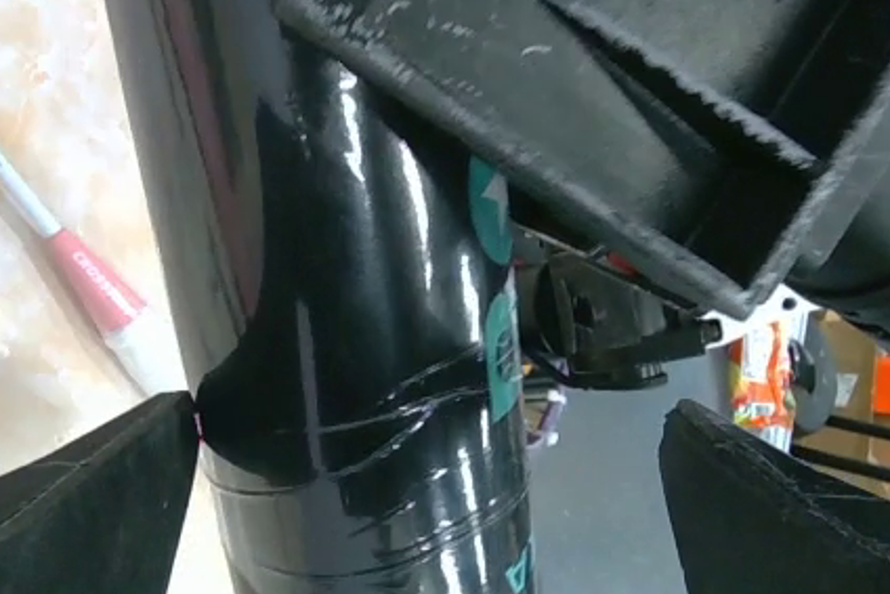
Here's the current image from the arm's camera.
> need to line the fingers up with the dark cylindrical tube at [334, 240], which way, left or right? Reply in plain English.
The side of the gripper that the dark cylindrical tube at [334, 240] is on is the left.
